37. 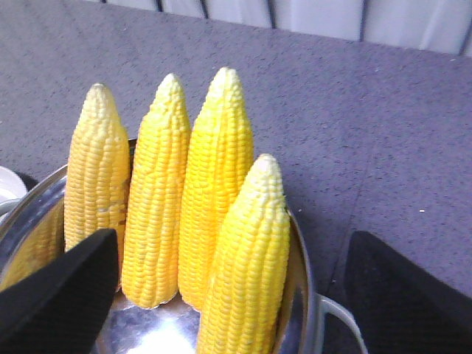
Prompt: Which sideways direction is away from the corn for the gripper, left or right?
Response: Right.

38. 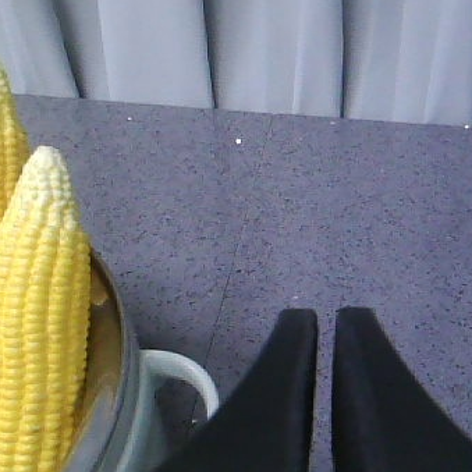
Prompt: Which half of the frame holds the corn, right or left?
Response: Left.

